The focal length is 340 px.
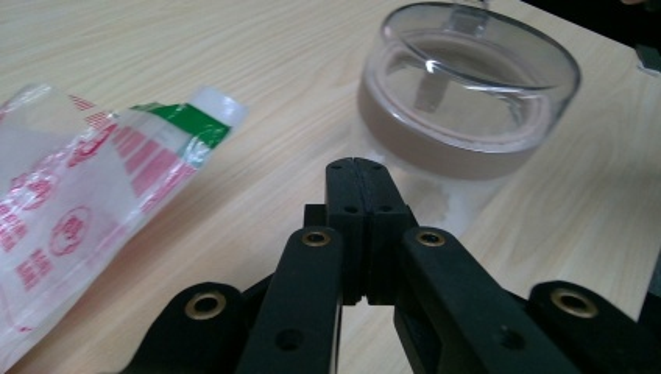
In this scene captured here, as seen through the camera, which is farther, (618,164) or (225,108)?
(618,164)

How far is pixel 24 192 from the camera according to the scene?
5.86 inches

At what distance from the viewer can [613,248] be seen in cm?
20.9

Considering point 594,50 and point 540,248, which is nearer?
point 540,248

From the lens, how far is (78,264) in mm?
128

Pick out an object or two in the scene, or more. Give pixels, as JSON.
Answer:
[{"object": "mug", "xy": [470, 86]}]

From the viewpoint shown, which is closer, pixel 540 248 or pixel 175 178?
pixel 175 178

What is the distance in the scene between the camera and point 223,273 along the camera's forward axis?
17.6 cm

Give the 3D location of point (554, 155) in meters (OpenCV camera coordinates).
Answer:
(0.170, -0.025, 0.255)

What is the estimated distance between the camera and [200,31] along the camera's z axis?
0.30 meters

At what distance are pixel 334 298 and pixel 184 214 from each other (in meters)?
0.16

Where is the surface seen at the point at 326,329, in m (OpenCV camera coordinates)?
(-0.001, 0.022, 0.052)

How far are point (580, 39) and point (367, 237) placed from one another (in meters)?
0.43

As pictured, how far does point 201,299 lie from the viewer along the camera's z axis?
60mm

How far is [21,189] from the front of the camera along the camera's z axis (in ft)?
0.49

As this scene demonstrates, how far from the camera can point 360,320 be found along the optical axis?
0.554ft

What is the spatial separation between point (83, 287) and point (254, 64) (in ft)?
0.70

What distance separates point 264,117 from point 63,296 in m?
0.16
